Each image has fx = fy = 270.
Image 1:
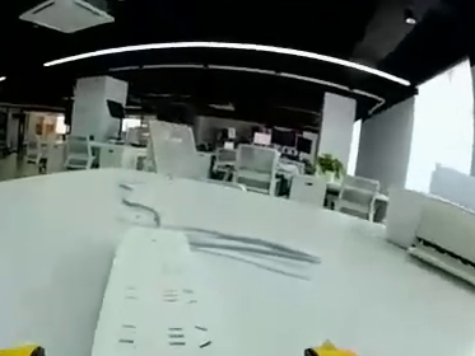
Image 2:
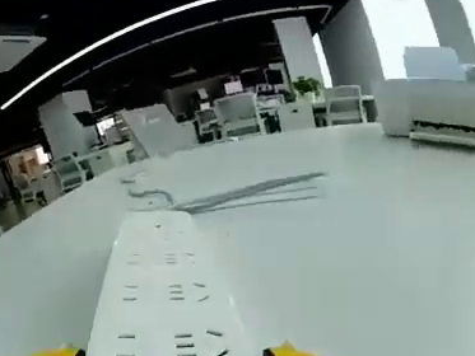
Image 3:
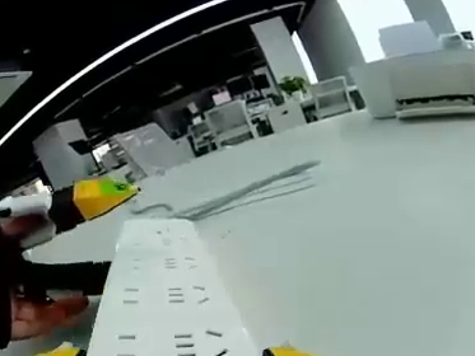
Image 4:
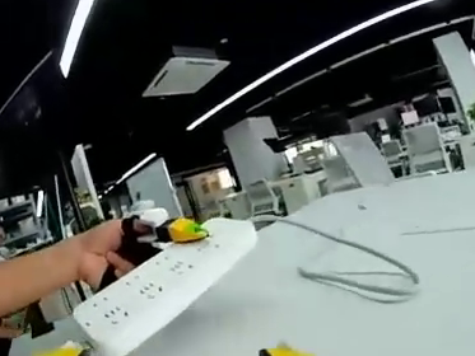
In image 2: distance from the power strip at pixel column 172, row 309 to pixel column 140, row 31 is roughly 523.8 centimetres
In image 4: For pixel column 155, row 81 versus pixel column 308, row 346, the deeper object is pixel column 155, row 81.
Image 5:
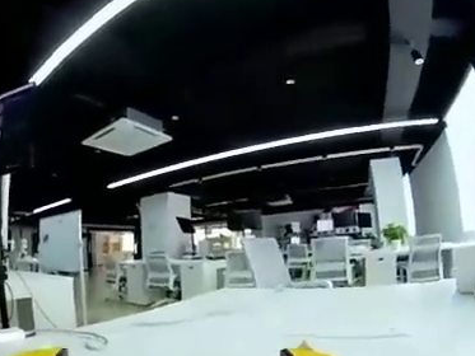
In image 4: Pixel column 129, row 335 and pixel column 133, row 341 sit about 0.6 centimetres from each other.
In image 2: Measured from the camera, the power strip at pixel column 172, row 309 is 10.7 centimetres away.
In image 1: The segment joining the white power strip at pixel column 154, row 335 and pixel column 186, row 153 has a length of 148.8 centimetres.
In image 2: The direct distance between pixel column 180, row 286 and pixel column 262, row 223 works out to 17.1 centimetres.
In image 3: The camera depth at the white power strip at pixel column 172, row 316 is 10.9 centimetres.
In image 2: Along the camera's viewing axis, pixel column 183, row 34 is 493.2 centimetres out.
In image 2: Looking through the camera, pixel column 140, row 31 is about 421.5 centimetres away.
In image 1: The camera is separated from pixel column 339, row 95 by 522.3 centimetres.
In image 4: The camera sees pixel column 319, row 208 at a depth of 85.7 centimetres.
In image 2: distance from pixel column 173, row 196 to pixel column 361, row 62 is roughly 502.5 centimetres
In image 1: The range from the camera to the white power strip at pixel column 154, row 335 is 10.6 centimetres.
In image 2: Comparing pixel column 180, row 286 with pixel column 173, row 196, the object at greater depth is pixel column 173, row 196.
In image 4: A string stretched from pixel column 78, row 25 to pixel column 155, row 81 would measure 151.7 centimetres.
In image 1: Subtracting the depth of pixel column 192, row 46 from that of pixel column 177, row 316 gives -386.9 centimetres.
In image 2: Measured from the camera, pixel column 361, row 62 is 424.5 centimetres away.
